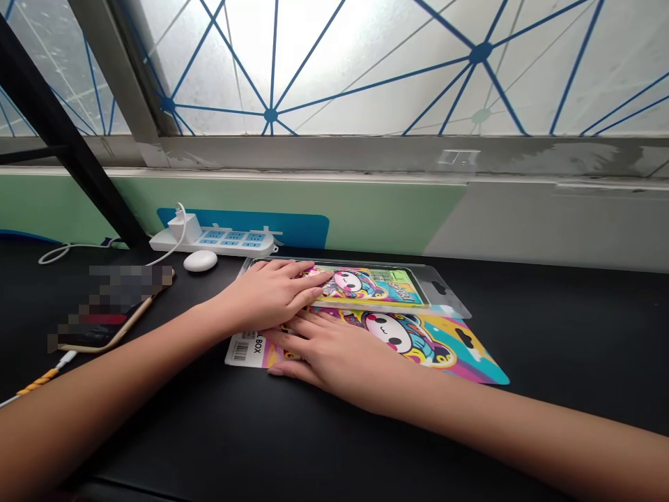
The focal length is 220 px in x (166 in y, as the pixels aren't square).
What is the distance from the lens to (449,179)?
1.241 feet

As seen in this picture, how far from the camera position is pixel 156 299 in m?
0.27

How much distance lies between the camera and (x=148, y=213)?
14.45 inches

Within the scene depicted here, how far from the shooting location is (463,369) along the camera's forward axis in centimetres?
27.4

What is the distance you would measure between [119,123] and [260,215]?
0.37 meters

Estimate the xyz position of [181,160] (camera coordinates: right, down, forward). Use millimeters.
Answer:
(-286, -231, 356)

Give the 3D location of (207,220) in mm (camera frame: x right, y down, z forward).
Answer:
(-254, -82, 396)

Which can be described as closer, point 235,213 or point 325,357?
point 325,357

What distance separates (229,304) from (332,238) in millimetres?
279

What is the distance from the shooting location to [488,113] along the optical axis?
1.231 ft

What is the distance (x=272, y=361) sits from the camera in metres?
0.23

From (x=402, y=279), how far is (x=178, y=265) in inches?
14.00

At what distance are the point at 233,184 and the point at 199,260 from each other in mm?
188

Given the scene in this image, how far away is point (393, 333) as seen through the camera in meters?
0.30

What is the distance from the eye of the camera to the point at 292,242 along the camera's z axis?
451mm

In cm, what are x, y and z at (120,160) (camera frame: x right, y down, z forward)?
(-46.2, -26.6, 37.8)

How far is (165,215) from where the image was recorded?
1.232 feet

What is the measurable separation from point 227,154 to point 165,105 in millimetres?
131

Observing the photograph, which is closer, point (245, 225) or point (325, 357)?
point (325, 357)

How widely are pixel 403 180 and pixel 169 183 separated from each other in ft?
1.27
